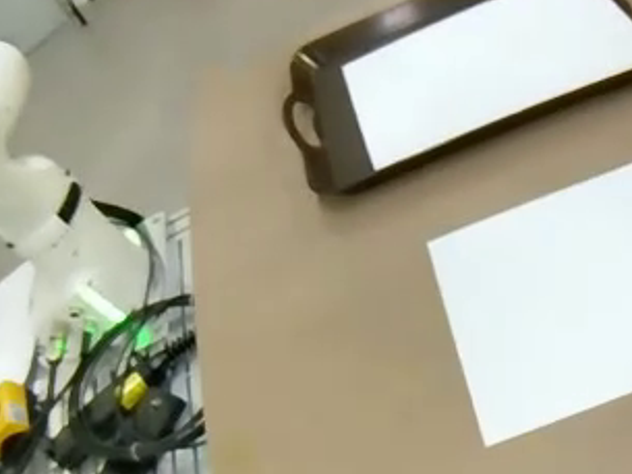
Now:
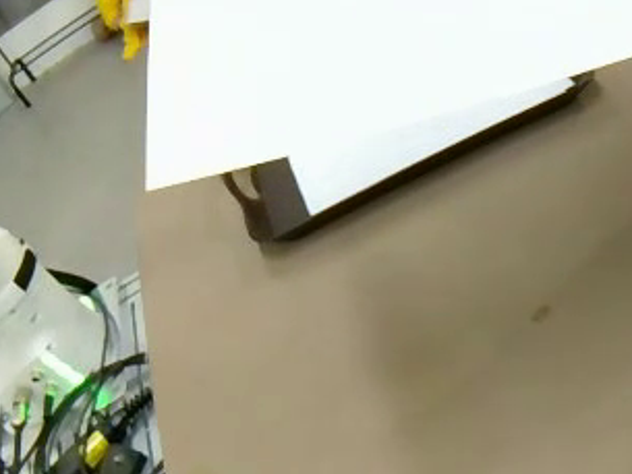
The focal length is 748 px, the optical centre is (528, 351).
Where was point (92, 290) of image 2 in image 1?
[138, 224]
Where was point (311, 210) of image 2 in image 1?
[376, 164]
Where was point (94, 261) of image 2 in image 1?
[142, 193]
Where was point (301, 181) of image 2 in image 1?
[366, 132]
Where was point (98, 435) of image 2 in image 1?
[136, 377]
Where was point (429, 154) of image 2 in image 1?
[503, 114]
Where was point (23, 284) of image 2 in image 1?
[67, 217]
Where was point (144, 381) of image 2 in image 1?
[187, 324]
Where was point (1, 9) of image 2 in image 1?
out of view
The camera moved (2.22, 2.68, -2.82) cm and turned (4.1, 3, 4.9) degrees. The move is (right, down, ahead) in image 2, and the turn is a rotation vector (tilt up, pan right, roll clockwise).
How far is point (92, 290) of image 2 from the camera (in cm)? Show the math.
In image 1: (138, 224)
Lens distortion: too large to triangulate
Depth ≈ 97.4 cm
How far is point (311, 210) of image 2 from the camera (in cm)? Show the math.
In image 1: (376, 164)
Lens distortion: too large to triangulate
Depth ≈ 74.0 cm
